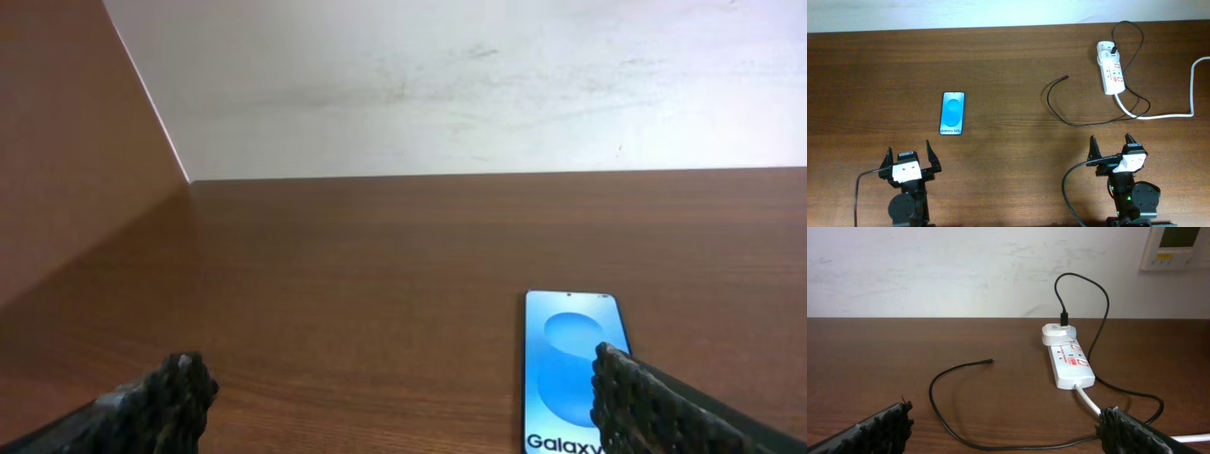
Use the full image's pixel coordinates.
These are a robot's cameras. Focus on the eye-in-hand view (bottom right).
the white socket at [1068, 359] ahead of fingertips along the approach axis: 0.26 metres.
the white socket at [1068, 359] left-right relation to gripper: Right.
